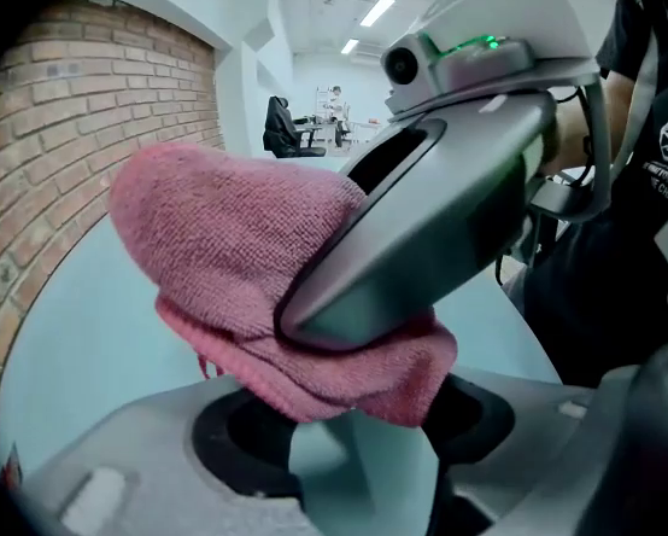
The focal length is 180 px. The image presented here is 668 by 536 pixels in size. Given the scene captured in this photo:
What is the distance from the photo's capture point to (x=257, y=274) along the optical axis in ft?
0.198

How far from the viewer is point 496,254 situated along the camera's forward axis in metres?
0.045

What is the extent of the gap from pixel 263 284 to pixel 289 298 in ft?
0.034

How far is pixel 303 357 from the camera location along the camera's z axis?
0.232ft

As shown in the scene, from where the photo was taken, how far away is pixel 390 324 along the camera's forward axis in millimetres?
59

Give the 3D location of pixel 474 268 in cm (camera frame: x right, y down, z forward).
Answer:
(4.3, 0.0, 4.7)

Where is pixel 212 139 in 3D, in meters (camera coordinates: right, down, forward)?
(-0.782, -0.804, 0.923)

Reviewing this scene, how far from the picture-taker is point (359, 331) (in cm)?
6.0

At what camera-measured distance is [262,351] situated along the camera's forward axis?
0.066m

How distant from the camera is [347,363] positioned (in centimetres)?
7.3

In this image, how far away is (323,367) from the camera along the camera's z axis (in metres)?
0.073
